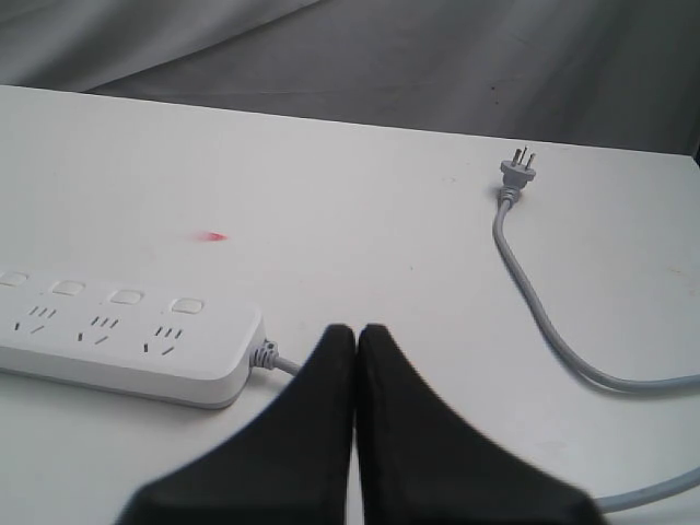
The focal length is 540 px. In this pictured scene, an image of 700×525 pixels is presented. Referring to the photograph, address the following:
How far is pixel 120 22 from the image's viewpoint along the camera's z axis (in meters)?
1.166

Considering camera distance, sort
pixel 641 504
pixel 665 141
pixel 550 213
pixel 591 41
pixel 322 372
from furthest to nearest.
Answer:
1. pixel 665 141
2. pixel 591 41
3. pixel 550 213
4. pixel 641 504
5. pixel 322 372

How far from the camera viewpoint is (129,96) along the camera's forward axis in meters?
1.265

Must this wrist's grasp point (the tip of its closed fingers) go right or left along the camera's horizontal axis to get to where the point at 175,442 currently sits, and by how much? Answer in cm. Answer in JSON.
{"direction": "left", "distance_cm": 9.6}

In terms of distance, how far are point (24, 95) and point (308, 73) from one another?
601 mm

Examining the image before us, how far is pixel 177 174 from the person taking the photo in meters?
0.556

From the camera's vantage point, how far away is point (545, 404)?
1.078ft

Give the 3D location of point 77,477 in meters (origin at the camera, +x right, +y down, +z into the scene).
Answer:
(-0.139, 0.121, 0.278)

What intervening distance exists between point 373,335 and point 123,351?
0.783ft

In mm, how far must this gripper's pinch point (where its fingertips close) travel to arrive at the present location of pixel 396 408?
41

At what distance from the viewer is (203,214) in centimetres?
49.3

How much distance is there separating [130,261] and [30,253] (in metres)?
0.082

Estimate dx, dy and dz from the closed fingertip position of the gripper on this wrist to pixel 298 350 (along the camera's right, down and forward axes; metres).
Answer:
(-0.035, 0.039, 0.236)

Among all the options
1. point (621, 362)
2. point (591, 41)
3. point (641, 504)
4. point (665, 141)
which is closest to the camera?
point (641, 504)

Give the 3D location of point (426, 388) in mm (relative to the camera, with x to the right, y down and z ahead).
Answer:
(13, 24, 89)

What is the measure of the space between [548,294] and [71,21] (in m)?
1.181

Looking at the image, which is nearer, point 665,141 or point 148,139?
point 148,139

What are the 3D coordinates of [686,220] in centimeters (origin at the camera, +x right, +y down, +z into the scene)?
(31.9, -1.9, 51.4)

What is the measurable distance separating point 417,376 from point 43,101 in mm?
769

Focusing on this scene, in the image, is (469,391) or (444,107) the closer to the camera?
(469,391)

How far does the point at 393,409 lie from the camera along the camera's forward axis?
0.080 m

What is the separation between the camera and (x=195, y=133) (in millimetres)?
644

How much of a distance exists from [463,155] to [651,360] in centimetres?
31.9

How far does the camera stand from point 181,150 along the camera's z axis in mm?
605

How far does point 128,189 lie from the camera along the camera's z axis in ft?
1.727

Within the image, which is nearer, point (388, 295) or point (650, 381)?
point (650, 381)

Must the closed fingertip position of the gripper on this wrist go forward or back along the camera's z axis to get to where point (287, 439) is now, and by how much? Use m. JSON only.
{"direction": "back", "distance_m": 0.049}
